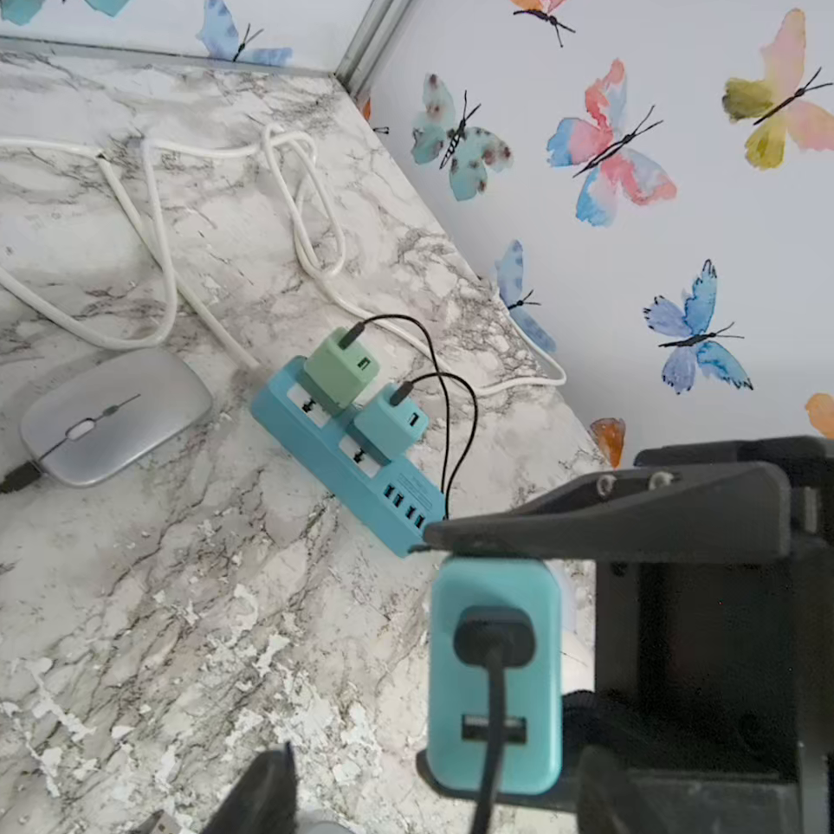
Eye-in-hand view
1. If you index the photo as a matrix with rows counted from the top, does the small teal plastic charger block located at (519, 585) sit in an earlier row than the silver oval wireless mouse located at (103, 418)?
no
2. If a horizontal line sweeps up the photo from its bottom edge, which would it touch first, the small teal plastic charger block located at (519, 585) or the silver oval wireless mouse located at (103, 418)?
the small teal plastic charger block
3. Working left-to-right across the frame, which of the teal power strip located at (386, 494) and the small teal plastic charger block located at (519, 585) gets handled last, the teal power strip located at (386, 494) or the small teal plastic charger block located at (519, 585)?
the small teal plastic charger block
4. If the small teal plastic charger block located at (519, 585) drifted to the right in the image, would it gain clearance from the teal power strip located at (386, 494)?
yes
